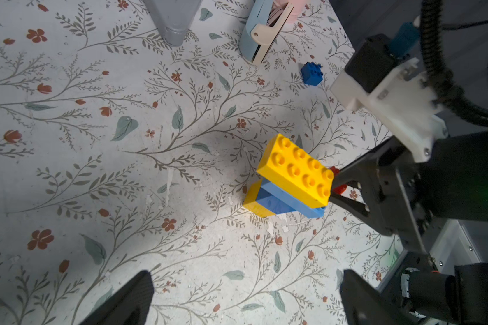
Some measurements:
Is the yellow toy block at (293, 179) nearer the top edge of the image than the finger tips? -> Yep.
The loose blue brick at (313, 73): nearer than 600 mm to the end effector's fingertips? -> Yep.
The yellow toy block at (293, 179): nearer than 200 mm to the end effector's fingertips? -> Yep.
